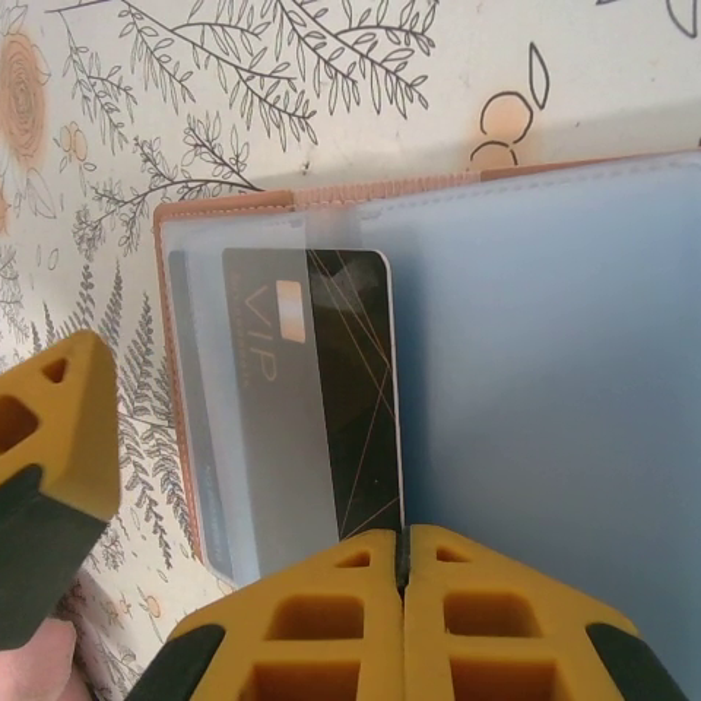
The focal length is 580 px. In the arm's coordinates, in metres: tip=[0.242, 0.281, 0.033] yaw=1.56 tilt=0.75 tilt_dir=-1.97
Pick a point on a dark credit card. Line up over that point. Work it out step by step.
Dark credit card: pixel (362, 395)
Where the gripper would land: (444, 532)
Gap right in the image ≈ -0.013 m
Gap up in the image ≈ 0.024 m
Image right, in the arm's axes = (cos(yaw), sin(yaw)) = (cos(1.56), sin(1.56)) = (0.011, 1.000)
Image up, in the arm's axes = (-sin(yaw), cos(yaw)) = (-1.000, 0.011)
Move = gap right * image right + gap up * image up = -0.013 * (0.011, 1.000) + 0.024 * (-1.000, 0.011) = (-0.024, -0.013) m
Goal = tip + move = (0.242, 0.281) + (-0.024, -0.013) = (0.218, 0.268) m
Distance to move = sqrt((-0.024)^2 + (-0.013)^2) = 0.027 m
Lined up to begin with (within 0.02 m)? 0.027 >= 0.02, so no
